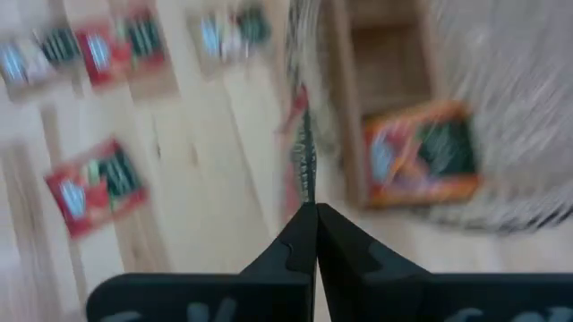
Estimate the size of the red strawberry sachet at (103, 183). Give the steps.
True size ≈ 7.3 cm
Endpoints: (59, 206), (133, 169)
Size in the image = sqrt((133 - 59)^2 + (206 - 169)^2) = 83 px
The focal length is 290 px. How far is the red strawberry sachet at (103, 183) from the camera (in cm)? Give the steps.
Depth = focal length * true size / size in the image = 290 * 7.3 / 83 = 25.5 cm
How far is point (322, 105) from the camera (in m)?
0.277
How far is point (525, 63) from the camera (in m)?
0.286
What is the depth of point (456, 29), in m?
0.290
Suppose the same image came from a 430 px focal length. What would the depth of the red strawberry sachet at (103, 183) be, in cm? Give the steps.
Depth = focal length * true size / size in the image = 430 * 7.3 / 83 = 37.8 cm
